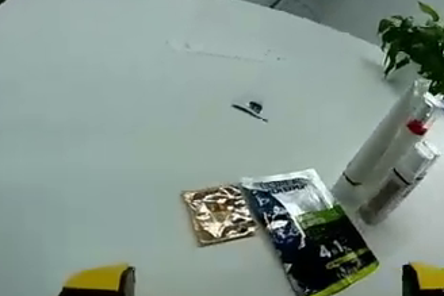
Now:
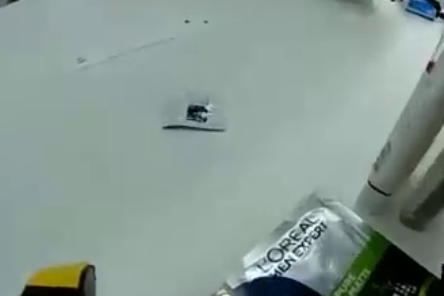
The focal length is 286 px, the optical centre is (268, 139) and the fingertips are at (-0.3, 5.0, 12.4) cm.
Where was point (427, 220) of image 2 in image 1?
[376, 213]
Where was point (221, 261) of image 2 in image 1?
[235, 174]
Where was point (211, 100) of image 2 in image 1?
[264, 104]
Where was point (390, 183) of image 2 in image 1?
[356, 175]
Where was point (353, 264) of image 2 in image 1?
[315, 211]
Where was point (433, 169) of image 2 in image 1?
[384, 173]
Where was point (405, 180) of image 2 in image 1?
[367, 175]
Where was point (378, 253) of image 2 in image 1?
[334, 215]
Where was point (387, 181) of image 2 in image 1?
[355, 173]
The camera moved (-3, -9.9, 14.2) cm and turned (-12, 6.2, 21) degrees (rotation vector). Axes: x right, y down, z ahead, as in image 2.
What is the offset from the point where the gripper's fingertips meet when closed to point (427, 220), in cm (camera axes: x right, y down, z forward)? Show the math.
Same point in image 1: (376, 213)
Lens distortion: too large to triangulate
Depth: about 22.1 cm
Right of the camera: about 14.3 cm
Down from the camera: about 7.4 cm
Offset = (right, down, depth) - fingertips = (14.3, 7.4, 22.1) - (-0.3, 5.0, 12.4) = (14.6, 2.4, 9.7) cm
Would the fingertips close on that exact spot? no
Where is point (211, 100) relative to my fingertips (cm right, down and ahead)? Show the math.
Same point in image 1: (264, 104)
Lens distortion: small
With the camera's turn undone = (264, 104) rotated by (12, -6.2, -21) degrees = (208, 51)
Disparity in y = 51 - 100 = -49 px
Pixels from centre = 51 - 139 = -88 px
Depth = (focal length * move down - pixels from centre * move ahead) / disparity = (286 * (-9.9) - (-88) * 14.2) / (-49) = (-2831.4 - (-1249.6)) / (-49) = -1581.8 / (-49) = 32.3 cm
Right of the camera = (x - centre x) * depth / focal length = (211 - 268) * 32.3 / 286 = -6.4 cm
Down from the camera = (y - centre y) * depth / focal length = (100 - 139) * 32.3 / 286 = -4.4 cm
Offset = (right, down, depth) - fingertips = (-6.4, -4.4, 32.3) - (-0.3, 5.0, 12.4) = (-6.1, -9.4, 19.9) cm
Would the fingertips close on that exact spot? no
